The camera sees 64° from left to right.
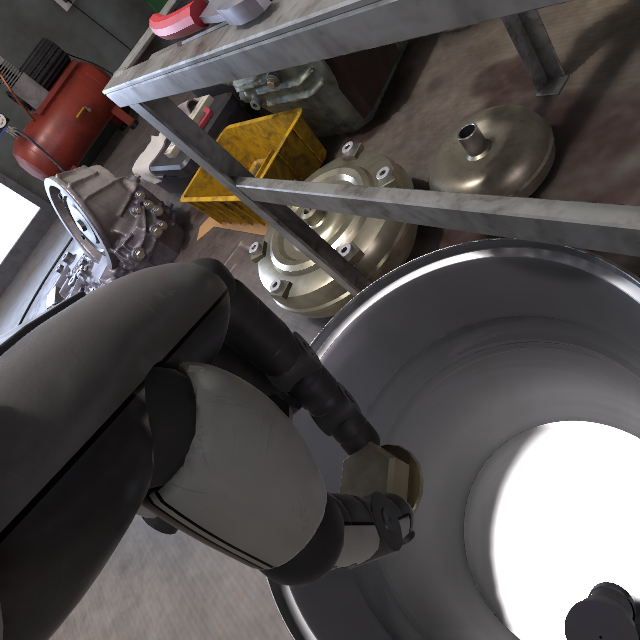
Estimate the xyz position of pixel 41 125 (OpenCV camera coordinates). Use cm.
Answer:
(-119.8, -83.6, 220.0)

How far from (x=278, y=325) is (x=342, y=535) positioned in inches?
2.21

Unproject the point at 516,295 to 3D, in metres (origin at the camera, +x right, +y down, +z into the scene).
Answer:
(0.141, -0.018, 0.368)

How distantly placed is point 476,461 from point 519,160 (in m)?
0.38

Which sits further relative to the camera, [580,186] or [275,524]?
[580,186]

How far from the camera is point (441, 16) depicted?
15.9cm

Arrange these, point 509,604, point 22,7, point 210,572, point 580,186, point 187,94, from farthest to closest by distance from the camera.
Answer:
point 22,7 → point 187,94 → point 210,572 → point 580,186 → point 509,604

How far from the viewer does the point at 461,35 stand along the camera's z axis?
96.9 cm

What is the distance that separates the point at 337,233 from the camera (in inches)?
29.06

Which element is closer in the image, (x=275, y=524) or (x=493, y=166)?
(x=275, y=524)

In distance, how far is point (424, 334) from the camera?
1.387 feet

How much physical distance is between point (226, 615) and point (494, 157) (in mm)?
688

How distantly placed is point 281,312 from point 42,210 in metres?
2.15

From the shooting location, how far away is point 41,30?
2383 mm

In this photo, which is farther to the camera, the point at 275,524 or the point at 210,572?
the point at 210,572

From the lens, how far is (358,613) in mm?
338

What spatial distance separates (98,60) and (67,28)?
0.581ft

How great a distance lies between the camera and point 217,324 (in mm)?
100

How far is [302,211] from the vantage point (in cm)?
78.2

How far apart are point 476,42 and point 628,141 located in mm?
431

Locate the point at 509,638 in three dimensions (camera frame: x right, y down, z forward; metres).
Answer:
(0.160, 0.269, 0.431)

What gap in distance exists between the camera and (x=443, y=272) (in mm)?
375

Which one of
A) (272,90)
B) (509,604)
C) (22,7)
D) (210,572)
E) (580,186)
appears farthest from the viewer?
(22,7)
